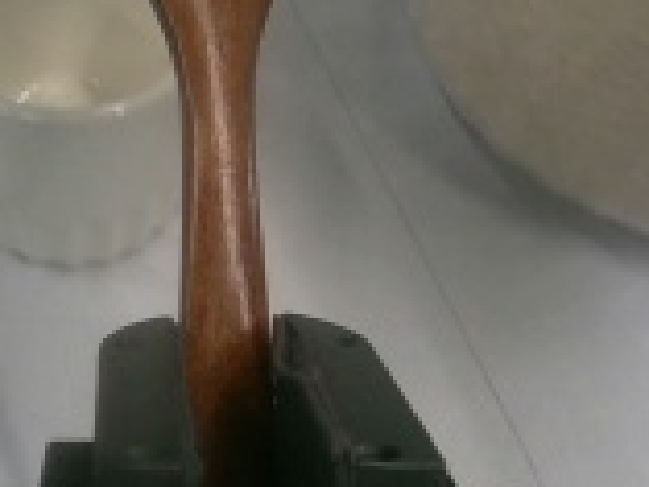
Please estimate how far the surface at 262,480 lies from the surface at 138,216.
Approximately 0.131 m.

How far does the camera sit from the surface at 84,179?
Its depth is about 0.187 m.

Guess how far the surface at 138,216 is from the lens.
Its depth is about 0.214 m.

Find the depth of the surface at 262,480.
Somewhere near 0.094 m.

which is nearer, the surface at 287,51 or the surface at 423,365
That's the surface at 423,365.

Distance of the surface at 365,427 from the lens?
It's roughly 0.081 m from the lens.

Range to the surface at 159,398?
That's 0.085 m.

